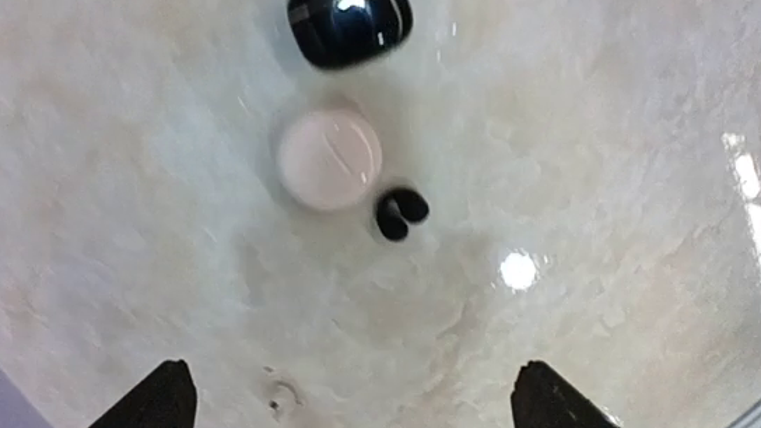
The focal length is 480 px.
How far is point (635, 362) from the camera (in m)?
0.253
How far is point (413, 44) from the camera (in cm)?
22.2
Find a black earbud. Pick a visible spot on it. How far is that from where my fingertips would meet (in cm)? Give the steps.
Where the fingertips would meet: at (353, 392), depth ≈ 9.3 cm
Black earbud: at (400, 207), depth ≈ 22.9 cm
Forward = object depth - fingertip depth = 22.9 - 9.3 = 13.6 cm
Right of the fingertips ≈ 2.3 cm
Down from the fingertips ≈ -2.3 cm
Straight-line distance = √(forward² + right² + down²) = √(13.6² + 2.3² + (-2.3)²) = 14.0 cm
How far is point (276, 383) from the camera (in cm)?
25.9
